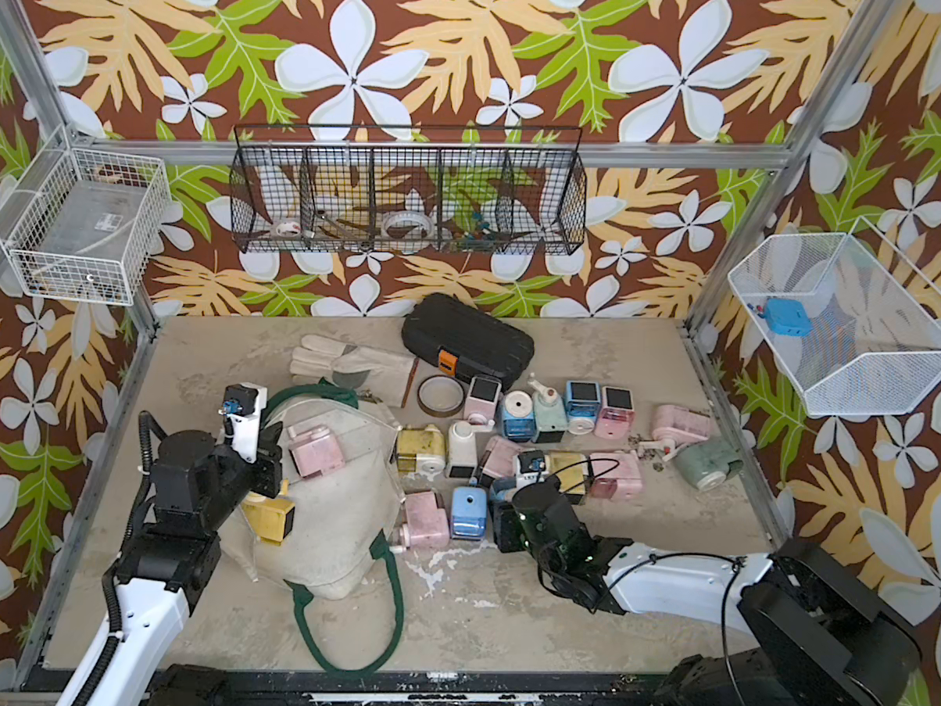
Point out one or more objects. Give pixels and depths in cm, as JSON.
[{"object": "green pencil sharpener", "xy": [550, 428], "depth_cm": 99.7}, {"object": "green sharpener in bag", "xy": [707, 463], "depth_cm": 96.1}, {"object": "black wire basket", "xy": [393, 189], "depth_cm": 100.0}, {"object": "white tape roll in basket", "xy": [402, 223], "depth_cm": 100.4}, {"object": "brown tape roll", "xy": [439, 396], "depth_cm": 111.1}, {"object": "cream work glove", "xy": [317, 354], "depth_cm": 116.9}]
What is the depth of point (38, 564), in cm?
89.0
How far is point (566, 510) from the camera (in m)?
0.70
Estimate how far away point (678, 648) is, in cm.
83.7
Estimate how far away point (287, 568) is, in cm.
87.6
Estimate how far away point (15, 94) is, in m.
0.84
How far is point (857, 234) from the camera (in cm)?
83.4
